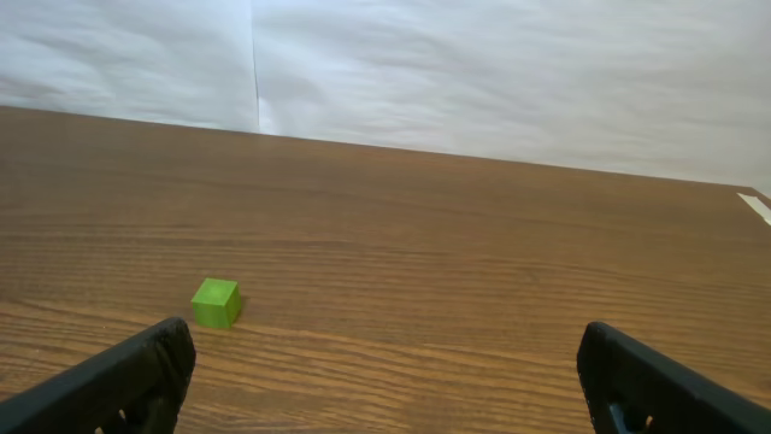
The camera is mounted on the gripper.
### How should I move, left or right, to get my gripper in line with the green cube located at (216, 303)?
left

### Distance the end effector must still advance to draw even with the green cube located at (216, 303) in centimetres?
13.4

